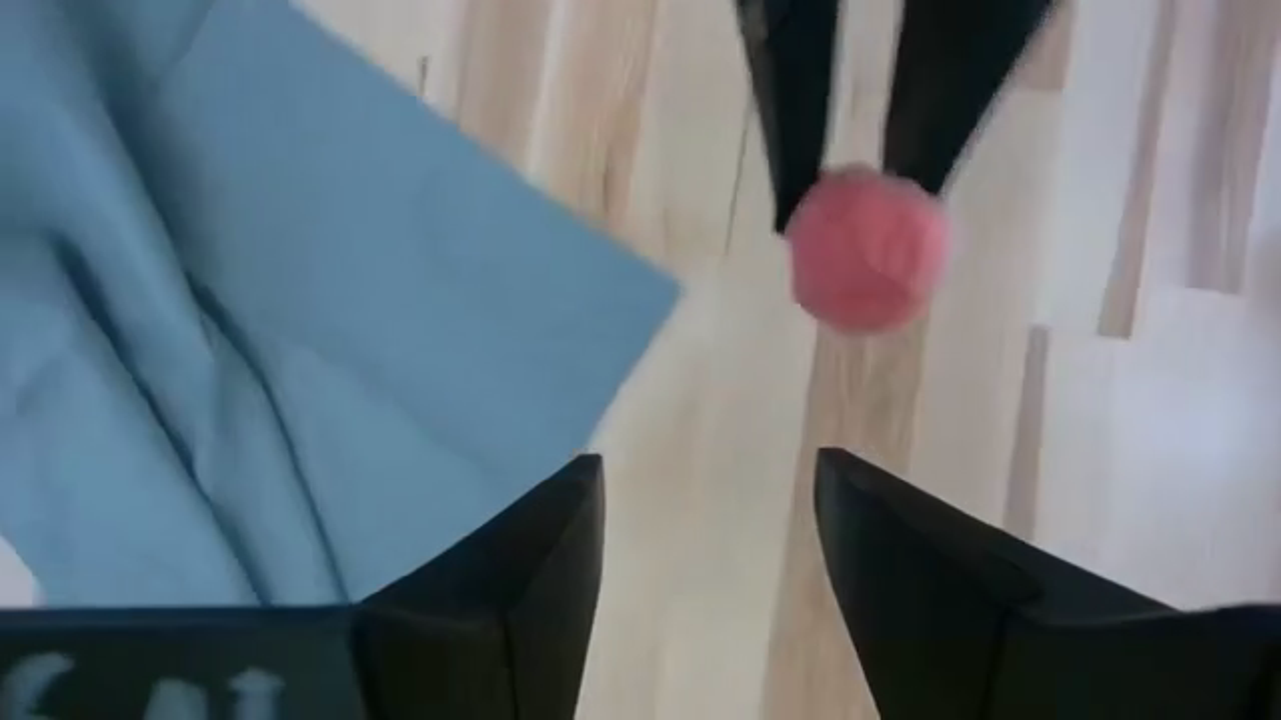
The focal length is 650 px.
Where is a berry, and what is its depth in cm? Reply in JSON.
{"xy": [863, 245], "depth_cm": 10.5}
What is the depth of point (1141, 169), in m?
0.27
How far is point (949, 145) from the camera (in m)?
0.11
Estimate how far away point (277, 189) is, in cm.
26.7
